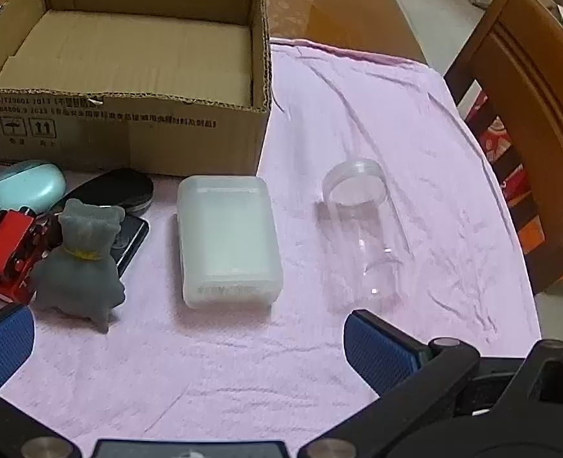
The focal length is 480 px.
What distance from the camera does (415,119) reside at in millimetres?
493

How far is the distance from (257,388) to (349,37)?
0.46 m

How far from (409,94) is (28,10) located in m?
0.43

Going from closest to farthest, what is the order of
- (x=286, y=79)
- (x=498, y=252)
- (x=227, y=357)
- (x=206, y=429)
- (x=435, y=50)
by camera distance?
(x=206, y=429), (x=227, y=357), (x=498, y=252), (x=286, y=79), (x=435, y=50)

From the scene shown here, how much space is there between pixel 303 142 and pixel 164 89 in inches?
5.35

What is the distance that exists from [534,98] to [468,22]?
8.375 feet

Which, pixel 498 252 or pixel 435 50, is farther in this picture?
pixel 435 50

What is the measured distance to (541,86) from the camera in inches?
20.77

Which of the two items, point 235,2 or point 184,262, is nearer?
point 184,262

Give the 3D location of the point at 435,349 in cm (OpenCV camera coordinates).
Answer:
(3.4, 2.6, 9.8)

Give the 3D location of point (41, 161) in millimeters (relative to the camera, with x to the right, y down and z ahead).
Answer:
(-181, -50, 330)

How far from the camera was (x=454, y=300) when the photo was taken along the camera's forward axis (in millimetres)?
362

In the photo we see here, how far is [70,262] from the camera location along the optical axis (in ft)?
0.86

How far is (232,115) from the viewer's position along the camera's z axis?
1.056 ft

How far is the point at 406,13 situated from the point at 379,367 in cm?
274.5

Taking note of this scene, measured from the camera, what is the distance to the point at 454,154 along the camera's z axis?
1.545ft

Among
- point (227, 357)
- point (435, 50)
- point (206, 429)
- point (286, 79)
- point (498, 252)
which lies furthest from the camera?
point (435, 50)

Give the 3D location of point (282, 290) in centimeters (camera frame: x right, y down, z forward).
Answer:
(0.1, 4.3, 33.7)

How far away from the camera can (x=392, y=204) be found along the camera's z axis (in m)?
0.41

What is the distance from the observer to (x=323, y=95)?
480 mm

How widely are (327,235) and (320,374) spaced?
113 mm

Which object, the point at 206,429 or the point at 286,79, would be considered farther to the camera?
the point at 286,79

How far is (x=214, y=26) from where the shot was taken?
0.51 meters
